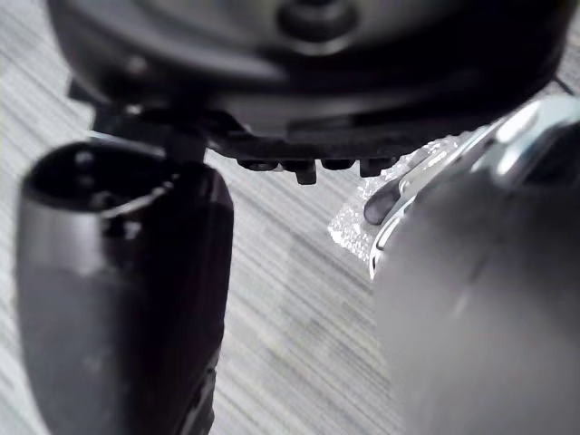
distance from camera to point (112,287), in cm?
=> ~4.3 centimeters
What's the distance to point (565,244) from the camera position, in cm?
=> ~11.2 centimeters
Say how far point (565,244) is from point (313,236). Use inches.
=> ~19.3 inches
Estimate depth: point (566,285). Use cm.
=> ~10.0 centimeters
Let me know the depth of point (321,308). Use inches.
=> ~23.2 inches
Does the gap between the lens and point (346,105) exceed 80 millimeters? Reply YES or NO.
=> NO
